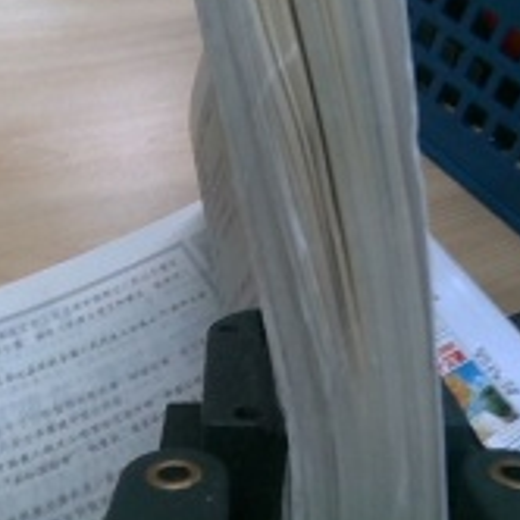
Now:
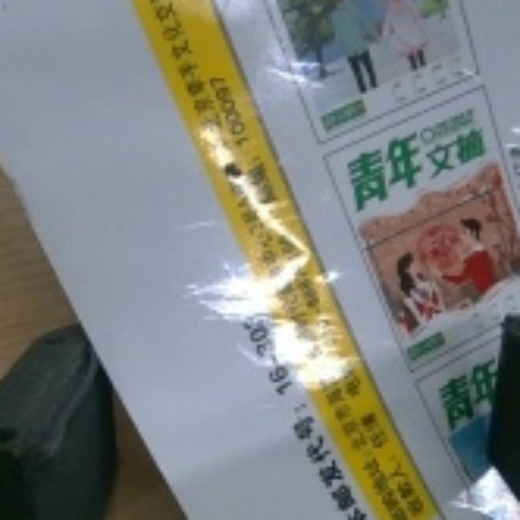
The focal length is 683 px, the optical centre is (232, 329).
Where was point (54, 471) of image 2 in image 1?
on the gripper
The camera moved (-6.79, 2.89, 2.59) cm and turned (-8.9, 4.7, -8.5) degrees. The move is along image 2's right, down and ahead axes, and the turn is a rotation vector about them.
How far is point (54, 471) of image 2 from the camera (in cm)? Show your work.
In image 1: it moves with the camera, so can't triangulate
Depth ≈ 6.9 cm
